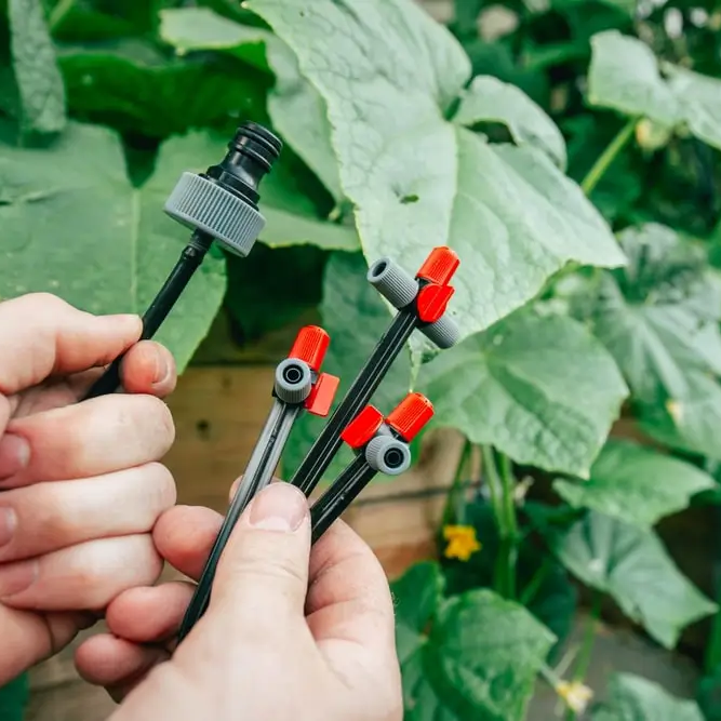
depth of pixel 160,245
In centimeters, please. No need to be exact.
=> about 38 centimeters
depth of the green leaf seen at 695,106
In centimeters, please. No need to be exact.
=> about 50 centimeters
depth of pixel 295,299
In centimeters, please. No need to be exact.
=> about 52 centimeters
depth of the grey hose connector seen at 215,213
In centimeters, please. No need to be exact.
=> about 27 centimeters
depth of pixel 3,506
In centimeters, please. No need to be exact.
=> about 26 centimeters
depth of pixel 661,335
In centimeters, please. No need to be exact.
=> about 57 centimeters
